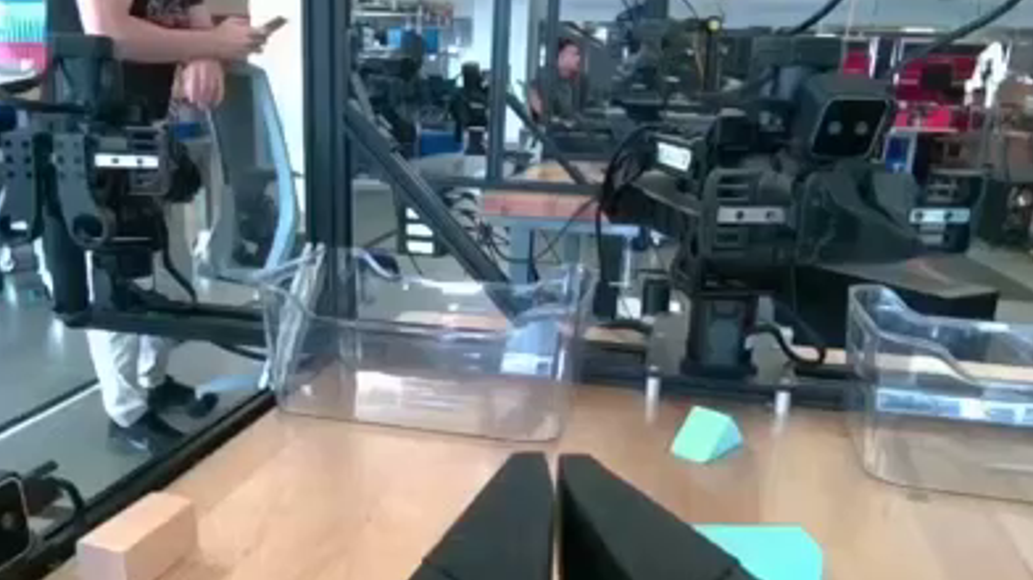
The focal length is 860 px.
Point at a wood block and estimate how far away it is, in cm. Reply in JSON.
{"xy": [138, 544], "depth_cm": 44.7}
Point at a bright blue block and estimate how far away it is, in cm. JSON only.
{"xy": [776, 552], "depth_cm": 45.4}
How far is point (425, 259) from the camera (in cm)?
80.7
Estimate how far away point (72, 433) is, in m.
2.23
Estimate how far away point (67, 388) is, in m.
2.49
